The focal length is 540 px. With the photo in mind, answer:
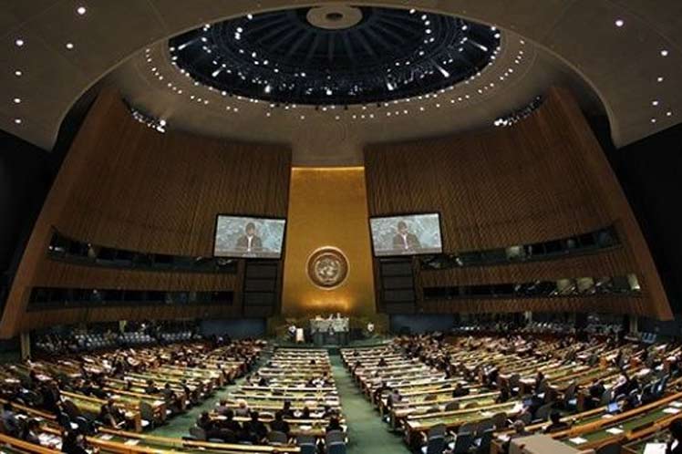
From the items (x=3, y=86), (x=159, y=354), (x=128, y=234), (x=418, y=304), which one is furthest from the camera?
(x=418, y=304)

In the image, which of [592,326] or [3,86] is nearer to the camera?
[3,86]

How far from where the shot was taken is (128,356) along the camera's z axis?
72.5 ft

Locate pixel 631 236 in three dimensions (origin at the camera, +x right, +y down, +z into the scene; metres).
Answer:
(12.01, 0.40, 22.30)

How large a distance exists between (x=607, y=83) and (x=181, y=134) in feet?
69.3

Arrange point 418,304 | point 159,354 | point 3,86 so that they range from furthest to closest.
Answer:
point 418,304, point 159,354, point 3,86

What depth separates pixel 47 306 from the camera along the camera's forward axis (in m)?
22.6

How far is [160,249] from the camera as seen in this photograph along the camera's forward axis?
99.4 ft

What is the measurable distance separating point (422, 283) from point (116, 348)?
1801cm

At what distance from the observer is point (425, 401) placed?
531 inches

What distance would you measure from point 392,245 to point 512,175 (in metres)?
8.03

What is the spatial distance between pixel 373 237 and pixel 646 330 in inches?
602

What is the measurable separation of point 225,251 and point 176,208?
380 cm

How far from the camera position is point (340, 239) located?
129ft

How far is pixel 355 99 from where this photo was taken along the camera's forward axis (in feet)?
95.3

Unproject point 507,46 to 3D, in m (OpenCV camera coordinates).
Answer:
(6.76, -7.32, 21.91)

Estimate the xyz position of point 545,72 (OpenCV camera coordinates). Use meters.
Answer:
(8.98, -6.78, 23.66)

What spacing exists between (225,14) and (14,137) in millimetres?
9925

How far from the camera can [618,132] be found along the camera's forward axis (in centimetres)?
2230

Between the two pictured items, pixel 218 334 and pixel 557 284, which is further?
pixel 218 334

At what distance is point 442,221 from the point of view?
32.5m

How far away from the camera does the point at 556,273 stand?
28.0 meters

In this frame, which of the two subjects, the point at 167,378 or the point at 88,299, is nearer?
the point at 167,378
